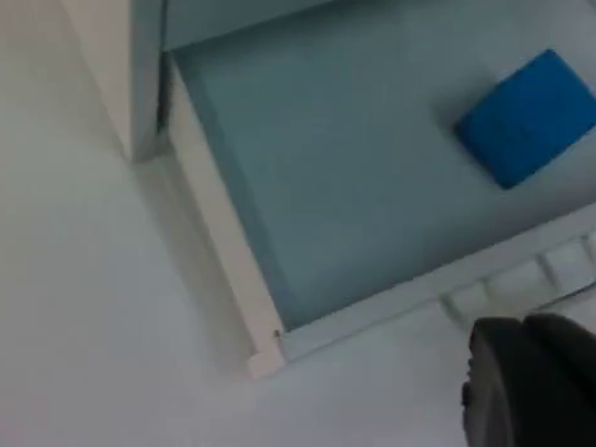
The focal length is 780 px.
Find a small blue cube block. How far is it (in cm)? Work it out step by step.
Location: (541, 108)
Edge pixels: (478, 160), (580, 79)
Span in the image = √((580 - 478)² + (160 - 79)²) = 130 px
Actual span ≈ 7.2 cm
Depth = focal length · actual span / span in the image = 780 · 7.2 / 130 = 43.2 cm
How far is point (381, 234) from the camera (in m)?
0.452
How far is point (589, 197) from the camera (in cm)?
47.6
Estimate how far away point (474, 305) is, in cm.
43.5
